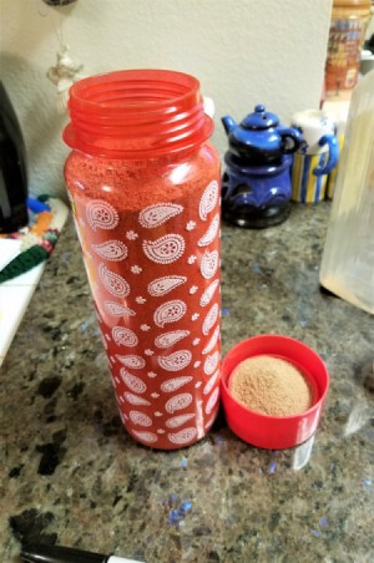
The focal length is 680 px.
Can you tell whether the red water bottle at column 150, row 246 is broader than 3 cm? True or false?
True
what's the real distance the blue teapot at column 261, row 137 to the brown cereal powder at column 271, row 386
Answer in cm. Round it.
Roughly 25 cm
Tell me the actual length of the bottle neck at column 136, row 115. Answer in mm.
Roughly 73 mm
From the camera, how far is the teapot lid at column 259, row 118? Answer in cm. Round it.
Roughly 62 cm
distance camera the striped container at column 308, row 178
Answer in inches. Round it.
Roughly 27 in
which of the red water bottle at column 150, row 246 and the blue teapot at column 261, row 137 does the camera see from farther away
The blue teapot
